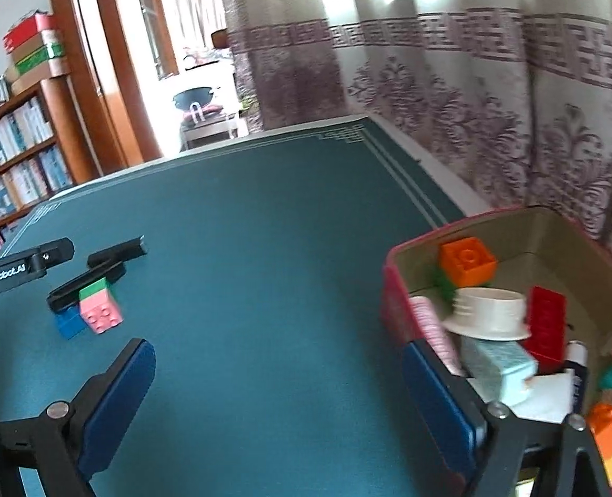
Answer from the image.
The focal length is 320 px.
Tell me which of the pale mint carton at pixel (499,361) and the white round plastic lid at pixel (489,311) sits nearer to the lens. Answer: The closer one is the pale mint carton.
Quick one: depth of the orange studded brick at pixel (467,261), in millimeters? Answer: Close to 213 mm.
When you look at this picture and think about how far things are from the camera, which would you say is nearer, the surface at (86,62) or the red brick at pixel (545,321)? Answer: The red brick at pixel (545,321), it seems.
